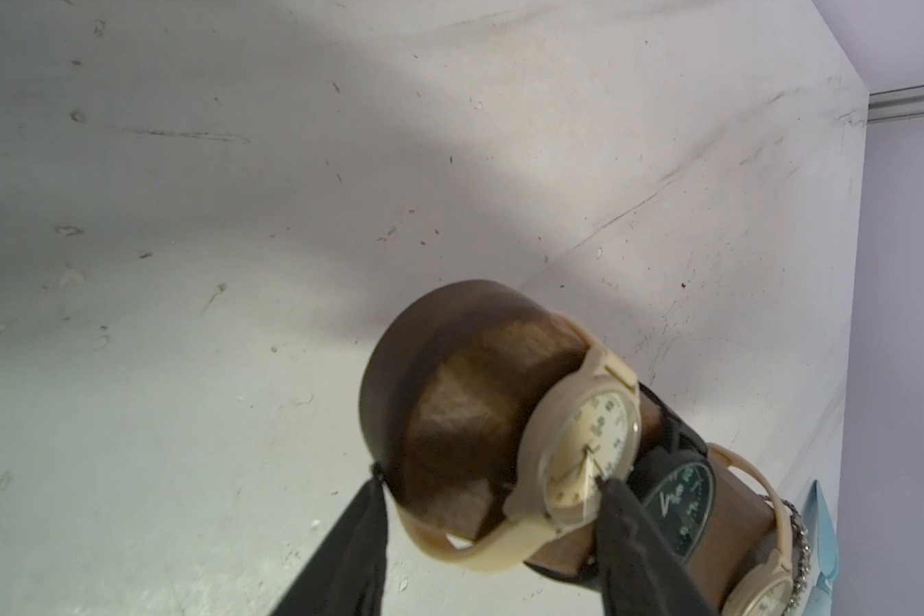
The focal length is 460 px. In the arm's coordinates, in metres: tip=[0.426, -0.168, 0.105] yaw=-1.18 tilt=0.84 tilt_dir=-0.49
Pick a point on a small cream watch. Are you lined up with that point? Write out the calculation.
Small cream watch: at (581, 433)
Going straight down, the gripper lands at: (499, 504)
Gap right in the picture ≈ 0.009 m
Gap up in the picture ≈ 0.015 m
Picture right, in the arm's axes = (cos(yaw), sin(yaw)) = (cos(-1.18), sin(-1.18)) = (0.381, -0.925)
Picture up, in the arm's axes = (-sin(yaw), cos(yaw)) = (0.925, 0.381)
Move = gap right · picture right + gap up · picture up = 0.009 · (0.381, -0.925) + 0.015 · (0.925, 0.381) = (0.017, -0.003) m
Goal = tip + move = (0.426, -0.168) + (0.017, -0.003) = (0.443, -0.171) m
Distance to move = √(0.017² + (-0.003)²) = 0.017 m
Lined up (within 0.02 m)? 0.017 < 0.02, so yes
